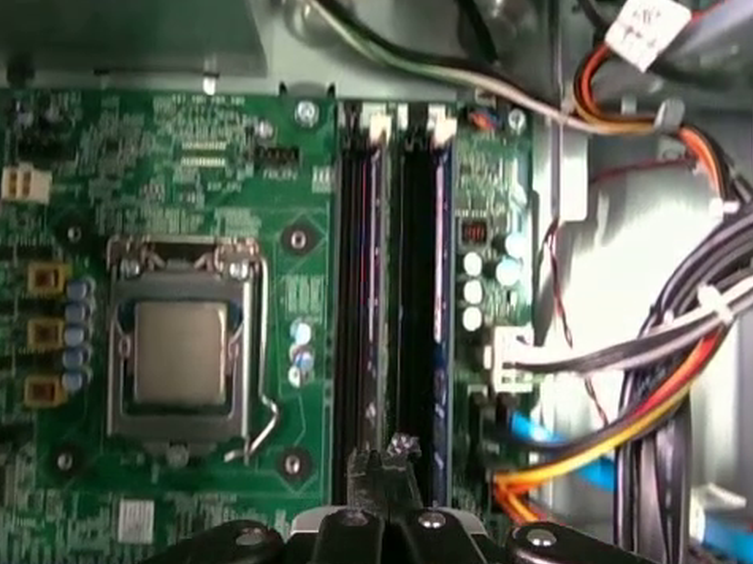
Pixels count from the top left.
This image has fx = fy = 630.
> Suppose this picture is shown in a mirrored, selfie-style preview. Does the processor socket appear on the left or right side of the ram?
Right
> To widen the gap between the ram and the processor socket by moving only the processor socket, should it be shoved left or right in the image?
Left
